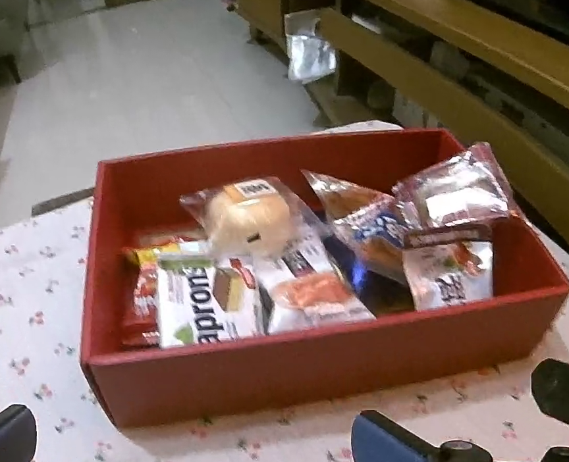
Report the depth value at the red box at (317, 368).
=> 0.255 m
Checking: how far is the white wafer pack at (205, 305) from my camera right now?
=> 0.278 m
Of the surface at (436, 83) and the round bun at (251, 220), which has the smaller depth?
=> the round bun at (251, 220)
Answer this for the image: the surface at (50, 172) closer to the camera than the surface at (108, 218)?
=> no
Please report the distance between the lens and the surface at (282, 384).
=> 0.259 m
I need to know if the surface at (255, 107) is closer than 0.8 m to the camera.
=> no
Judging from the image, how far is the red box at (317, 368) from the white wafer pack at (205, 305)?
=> 0.074 m
